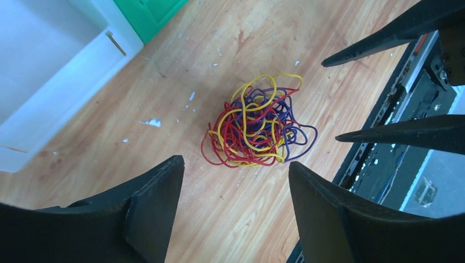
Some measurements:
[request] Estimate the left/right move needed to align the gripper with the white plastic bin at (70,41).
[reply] 12.7 cm to the left
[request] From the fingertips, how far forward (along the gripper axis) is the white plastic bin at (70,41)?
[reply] 8.4 cm
